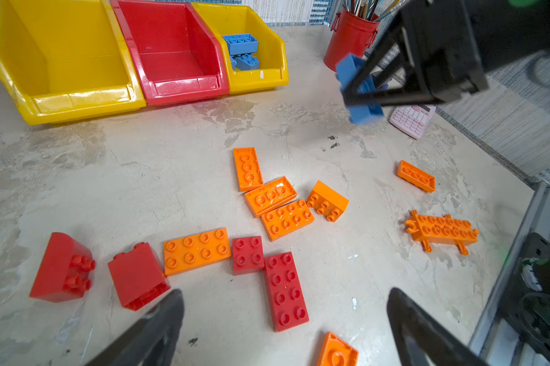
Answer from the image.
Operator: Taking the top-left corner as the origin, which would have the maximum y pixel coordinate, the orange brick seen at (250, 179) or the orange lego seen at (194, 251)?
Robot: The orange lego.
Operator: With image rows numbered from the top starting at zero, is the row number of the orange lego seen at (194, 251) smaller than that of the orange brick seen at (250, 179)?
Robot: No.
